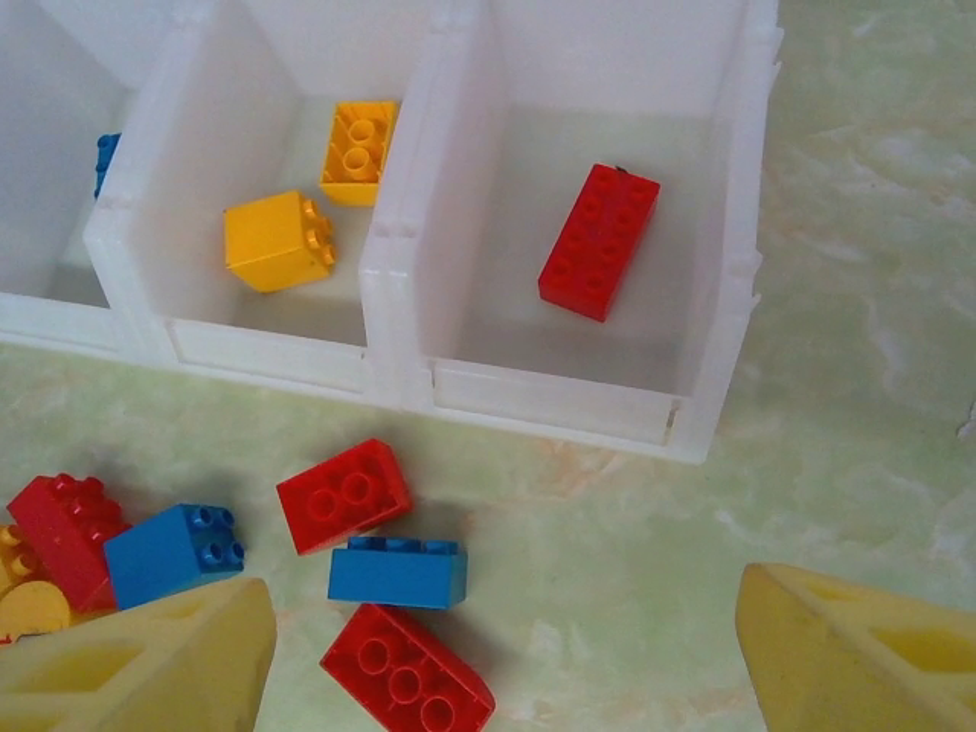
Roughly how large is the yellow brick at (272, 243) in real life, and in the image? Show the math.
Physical span ~ 5.1 cm
Opposite edges: (225, 256), (330, 228)
Span in pixels = sqrt((330 - 225)**2 + (256 - 228)**2) = 109 px
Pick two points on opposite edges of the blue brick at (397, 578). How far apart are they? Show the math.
Physical span ~ 2.4 cm
Opposite edges: (396, 604), (401, 539)
Span in pixels = sqrt((401 - 396)**2 + (604 - 539)**2) = 65 px
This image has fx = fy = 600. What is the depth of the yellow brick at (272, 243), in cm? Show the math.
Distance = focal length * physical span / span in pixels = 600 * 5.1 / 109 = 28.1 cm
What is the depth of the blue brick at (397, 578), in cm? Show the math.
Distance = focal length * physical span / span in pixels = 600 * 2.4 / 65 = 22.2 cm
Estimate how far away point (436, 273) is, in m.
0.230
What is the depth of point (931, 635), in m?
0.070
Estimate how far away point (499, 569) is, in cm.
25.0
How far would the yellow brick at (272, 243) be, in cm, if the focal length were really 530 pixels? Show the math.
Distance = focal length * physical span / span in pixels = 530 * 5.1 / 109 = 24.8 cm
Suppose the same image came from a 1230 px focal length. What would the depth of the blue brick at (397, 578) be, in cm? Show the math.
Distance = focal length * physical span / span in pixels = 1230 * 2.4 / 65 = 45.4 cm
